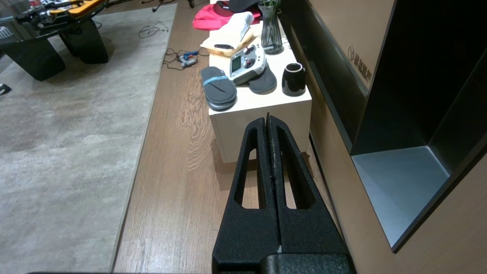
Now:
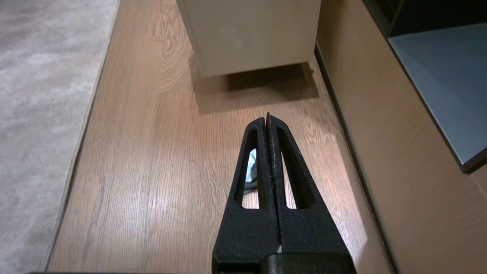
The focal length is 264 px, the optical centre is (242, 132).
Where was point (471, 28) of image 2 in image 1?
[405, 149]
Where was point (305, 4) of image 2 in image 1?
[299, 118]
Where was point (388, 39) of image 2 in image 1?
[351, 156]
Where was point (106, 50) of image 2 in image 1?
[145, 133]
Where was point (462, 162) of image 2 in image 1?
[391, 245]
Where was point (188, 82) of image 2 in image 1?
[210, 163]
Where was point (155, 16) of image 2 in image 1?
[184, 105]
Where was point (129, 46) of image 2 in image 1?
[164, 130]
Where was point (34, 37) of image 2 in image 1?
[88, 120]
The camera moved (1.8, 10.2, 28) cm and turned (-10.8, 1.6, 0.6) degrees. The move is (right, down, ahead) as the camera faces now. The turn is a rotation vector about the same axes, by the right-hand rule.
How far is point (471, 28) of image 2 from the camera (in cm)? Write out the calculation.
Match in image 1: (405, 149)
Lens distortion: too large to triangulate
Depth ~ 50.5 cm
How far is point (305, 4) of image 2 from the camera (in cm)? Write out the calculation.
Match in image 1: (299, 118)
Lens distortion: small
Corrected for the turn = (299, 118) rotated by (10.8, -1.6, -0.6) degrees = (292, 67)
Disparity in y = 67 - 4 = 63 px
Pixels from centre = 67 - 132 = -65 px
Depth = (focal length * move down - pixels from centre * move ahead) / disparity = (264 * 10.2 - (-65) * 28) / 63 = (2692.8 - (-1820)) / 63 = 4512.8 / 63 = 71.6 cm
